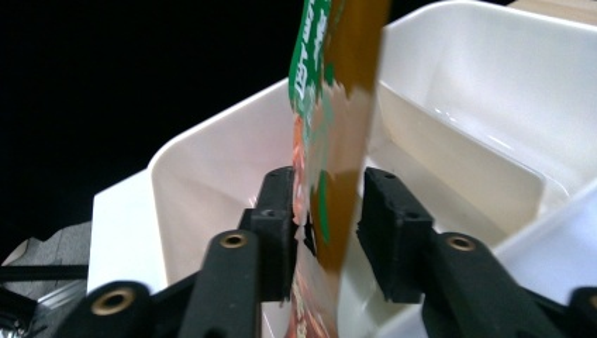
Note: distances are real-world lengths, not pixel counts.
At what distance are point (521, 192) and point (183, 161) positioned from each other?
0.618ft

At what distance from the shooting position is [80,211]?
108.6 cm

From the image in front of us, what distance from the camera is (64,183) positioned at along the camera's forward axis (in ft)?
3.25

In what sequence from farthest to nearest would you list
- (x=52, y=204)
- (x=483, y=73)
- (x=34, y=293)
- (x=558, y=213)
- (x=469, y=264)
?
(x=34, y=293) → (x=52, y=204) → (x=483, y=73) → (x=558, y=213) → (x=469, y=264)

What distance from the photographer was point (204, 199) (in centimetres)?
20.9

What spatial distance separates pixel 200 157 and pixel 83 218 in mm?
1173

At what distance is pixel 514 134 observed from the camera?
0.21 meters

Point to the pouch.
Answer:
[331, 127]

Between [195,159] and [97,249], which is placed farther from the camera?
[97,249]

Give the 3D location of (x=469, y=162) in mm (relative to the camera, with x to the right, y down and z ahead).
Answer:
(98, -4, 174)

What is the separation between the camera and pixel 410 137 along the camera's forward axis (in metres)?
0.22

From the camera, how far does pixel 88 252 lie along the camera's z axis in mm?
1216

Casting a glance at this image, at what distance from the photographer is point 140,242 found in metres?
0.27

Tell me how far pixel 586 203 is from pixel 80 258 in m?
1.49

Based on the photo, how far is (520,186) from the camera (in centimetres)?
14.7

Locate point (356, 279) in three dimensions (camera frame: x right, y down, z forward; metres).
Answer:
(0.037, 0.068, 0.189)

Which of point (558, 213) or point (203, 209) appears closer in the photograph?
point (558, 213)

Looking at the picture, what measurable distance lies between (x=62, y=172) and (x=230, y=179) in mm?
1020
